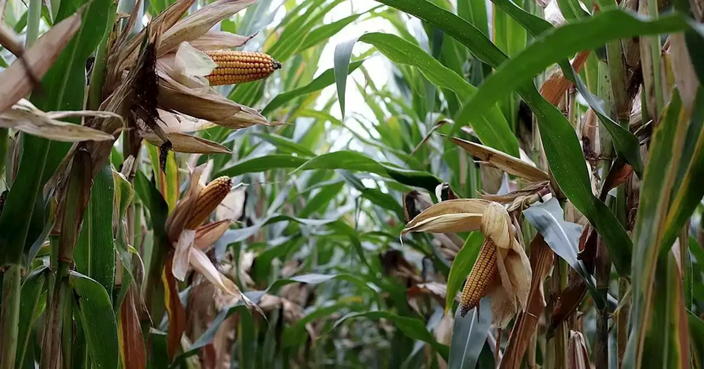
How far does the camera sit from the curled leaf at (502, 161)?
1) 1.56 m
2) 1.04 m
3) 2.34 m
1) 1.56 m
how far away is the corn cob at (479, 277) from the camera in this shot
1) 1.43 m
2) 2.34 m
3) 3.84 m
1) 1.43 m
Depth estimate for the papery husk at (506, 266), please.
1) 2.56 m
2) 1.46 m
2) 1.46 m
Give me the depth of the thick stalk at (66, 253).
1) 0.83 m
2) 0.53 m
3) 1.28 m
3) 1.28 m
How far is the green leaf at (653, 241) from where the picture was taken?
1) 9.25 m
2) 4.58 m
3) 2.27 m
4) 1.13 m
4) 1.13 m
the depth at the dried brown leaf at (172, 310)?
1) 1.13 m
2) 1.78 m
2) 1.78 m
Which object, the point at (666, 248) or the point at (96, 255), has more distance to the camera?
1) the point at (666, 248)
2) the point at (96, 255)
2) the point at (96, 255)
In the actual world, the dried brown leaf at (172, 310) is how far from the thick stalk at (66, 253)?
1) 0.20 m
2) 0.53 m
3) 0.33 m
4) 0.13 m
2) 0.53 m
